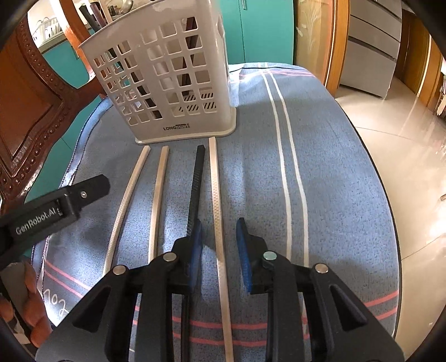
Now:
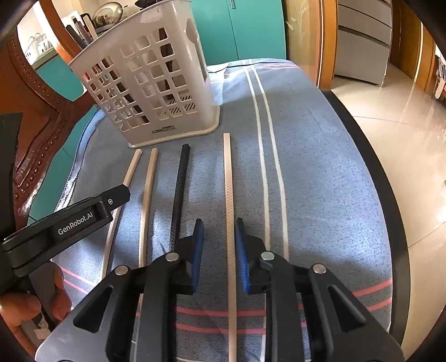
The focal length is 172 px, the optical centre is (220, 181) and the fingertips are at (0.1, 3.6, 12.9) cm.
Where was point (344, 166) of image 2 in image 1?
[361, 182]
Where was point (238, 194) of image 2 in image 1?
[259, 203]
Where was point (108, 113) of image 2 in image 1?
[117, 104]
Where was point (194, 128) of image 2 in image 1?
[210, 128]
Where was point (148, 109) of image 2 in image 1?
[162, 104]
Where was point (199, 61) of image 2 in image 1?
[224, 58]
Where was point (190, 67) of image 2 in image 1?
[216, 63]
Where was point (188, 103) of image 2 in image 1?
[209, 101]
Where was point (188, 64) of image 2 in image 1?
[214, 60]
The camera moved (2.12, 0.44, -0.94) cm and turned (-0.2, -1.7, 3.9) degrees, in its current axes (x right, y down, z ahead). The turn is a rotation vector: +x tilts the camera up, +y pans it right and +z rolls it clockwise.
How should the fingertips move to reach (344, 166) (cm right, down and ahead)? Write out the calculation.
Match in image 1: (361, 182)
Lens distortion: too large to triangulate
Depth by eye ≈ 12.1 cm
Right of the camera ≈ 10.7 cm
Down from the camera ≈ -1.2 cm
From the fingertips = (right, down, depth) − fingertips = (10.7, -1.2, 12.1) − (0.1, 3.6, 12.9) = (10.6, -4.8, -0.8) cm
Would the fingertips close on that exact spot? no
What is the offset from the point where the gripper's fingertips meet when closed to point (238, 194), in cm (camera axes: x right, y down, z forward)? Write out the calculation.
Match in image 1: (259, 203)
Lens distortion: small
With the camera's turn undone = (259, 203) rotated by (0.2, 1.7, -3.9) degrees = (266, 200)
Parallax in x = 266 − 238 = 28 px
Pixels from centre = 266 − 220 = 46 px
Depth = (focal length × move right − pixels from centre × move ahead) ÷ parallax = (172 × 2.12 − 46 × (-0.94)) ÷ 28 = (364.64 − (-43.24)) ÷ 28 = 407.88 ÷ 28 = 14.6 cm
Right of the camera = (x − centre x) × depth ÷ focal length = (238 − 220) × 14.6 ÷ 172 = 1.5 cm
Down from the camera = (y − centre y) × depth ÷ focal length = (194 − 181) × 14.6 ÷ 172 = 1.1 cm
From the fingertips = (right, down, depth) − fingertips = (1.5, 1.1, 14.6) − (0.1, 3.6, 12.9) = (1.4, -2.5, 1.7) cm
Would the fingertips close on that exact spot? no
